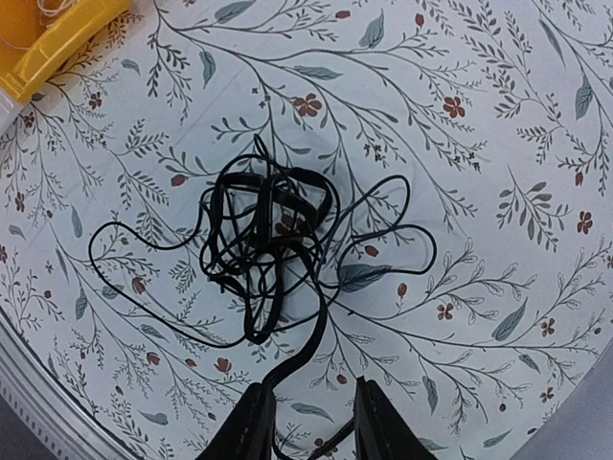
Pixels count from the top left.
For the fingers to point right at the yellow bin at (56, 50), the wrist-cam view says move up.
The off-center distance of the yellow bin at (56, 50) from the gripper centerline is 183 mm to the left.
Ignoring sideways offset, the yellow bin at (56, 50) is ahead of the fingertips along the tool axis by 140 mm.
